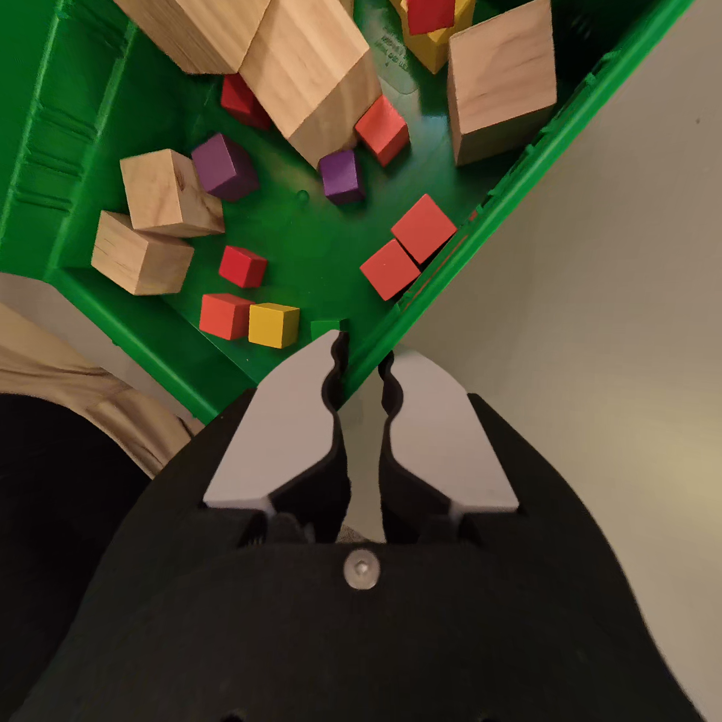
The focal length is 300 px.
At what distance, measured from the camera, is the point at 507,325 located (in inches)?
7.40

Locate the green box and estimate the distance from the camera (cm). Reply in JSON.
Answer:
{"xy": [508, 203], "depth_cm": 8.9}

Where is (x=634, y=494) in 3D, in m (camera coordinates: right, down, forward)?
(0.172, 0.084, 0.191)

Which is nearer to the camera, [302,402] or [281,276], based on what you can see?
[302,402]

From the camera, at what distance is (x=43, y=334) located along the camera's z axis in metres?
0.308

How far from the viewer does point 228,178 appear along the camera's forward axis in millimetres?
173

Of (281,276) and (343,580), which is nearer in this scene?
(343,580)

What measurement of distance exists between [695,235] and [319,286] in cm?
20.4

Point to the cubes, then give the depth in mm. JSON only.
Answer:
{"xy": [422, 228], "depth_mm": 151}

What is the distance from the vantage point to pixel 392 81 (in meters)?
0.160

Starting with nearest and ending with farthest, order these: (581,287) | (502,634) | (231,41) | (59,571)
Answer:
(502,634)
(231,41)
(581,287)
(59,571)

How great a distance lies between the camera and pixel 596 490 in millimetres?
196

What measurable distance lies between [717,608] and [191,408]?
14.10 inches

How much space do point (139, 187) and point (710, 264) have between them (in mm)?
314

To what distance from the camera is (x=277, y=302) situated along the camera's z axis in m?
0.209

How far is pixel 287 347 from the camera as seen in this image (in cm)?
21.7

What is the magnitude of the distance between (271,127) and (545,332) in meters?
0.206

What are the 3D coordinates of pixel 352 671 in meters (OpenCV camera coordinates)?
(-0.001, 0.040, 0.040)

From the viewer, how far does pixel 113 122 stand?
0.540 ft
